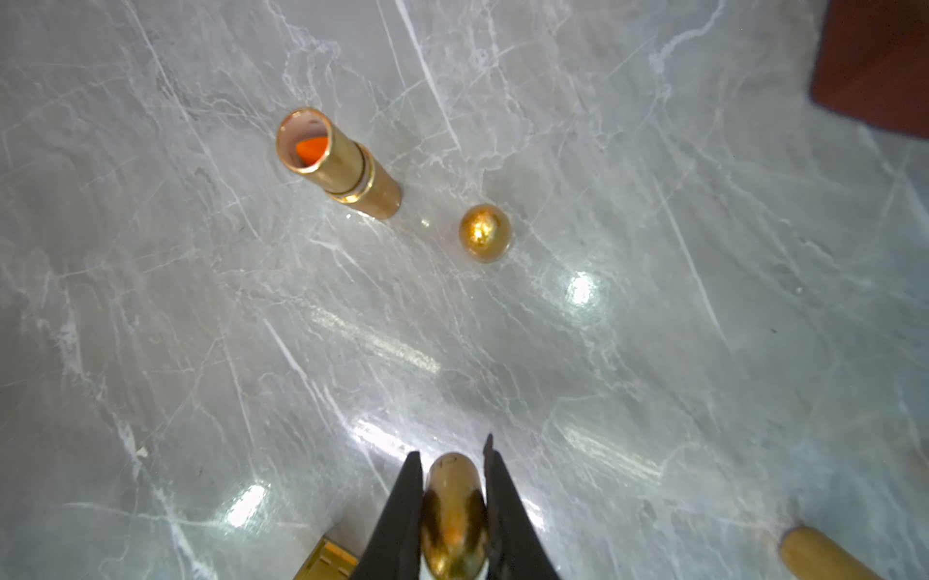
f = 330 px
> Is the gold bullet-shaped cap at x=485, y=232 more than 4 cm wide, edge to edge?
no
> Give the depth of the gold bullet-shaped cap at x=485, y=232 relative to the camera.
approximately 10.0 cm
